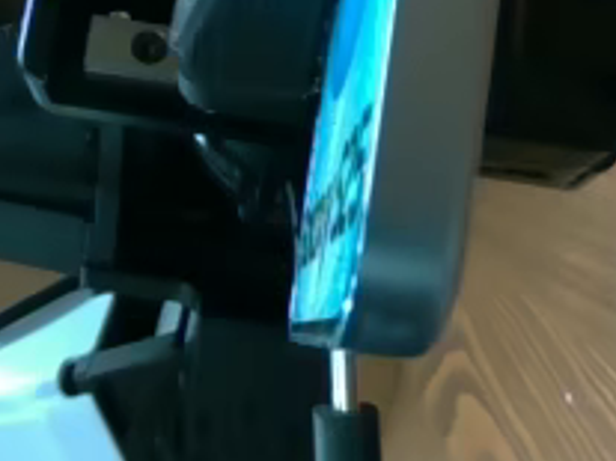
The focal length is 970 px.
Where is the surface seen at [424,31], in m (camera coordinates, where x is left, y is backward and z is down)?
(-0.008, -0.063, -0.013)

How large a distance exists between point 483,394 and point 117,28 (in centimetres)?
55.4

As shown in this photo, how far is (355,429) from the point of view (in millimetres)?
98

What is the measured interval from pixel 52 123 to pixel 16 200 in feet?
0.09

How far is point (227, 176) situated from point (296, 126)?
61 millimetres

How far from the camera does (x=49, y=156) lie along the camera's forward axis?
0.24 meters

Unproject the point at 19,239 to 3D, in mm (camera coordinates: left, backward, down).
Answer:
(75, -256, 2)

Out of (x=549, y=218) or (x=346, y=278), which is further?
(x=549, y=218)

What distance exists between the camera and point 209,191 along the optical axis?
258 millimetres

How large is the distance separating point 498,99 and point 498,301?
54.1 centimetres

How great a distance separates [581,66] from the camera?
0.510ft

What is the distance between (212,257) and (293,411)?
46 mm

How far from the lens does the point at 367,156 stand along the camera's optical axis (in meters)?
0.07

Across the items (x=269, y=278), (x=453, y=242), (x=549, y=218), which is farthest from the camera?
(x=549, y=218)

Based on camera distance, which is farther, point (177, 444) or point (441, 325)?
point (177, 444)

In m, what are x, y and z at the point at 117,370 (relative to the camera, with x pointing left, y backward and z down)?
(0.049, -0.254, 0.037)

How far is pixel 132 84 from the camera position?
162 millimetres

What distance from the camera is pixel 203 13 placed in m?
0.13

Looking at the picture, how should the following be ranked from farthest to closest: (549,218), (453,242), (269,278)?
(549,218)
(269,278)
(453,242)

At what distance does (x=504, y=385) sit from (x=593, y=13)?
503 millimetres

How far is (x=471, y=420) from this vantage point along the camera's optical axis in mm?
681

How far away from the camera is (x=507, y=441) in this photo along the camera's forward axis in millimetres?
605
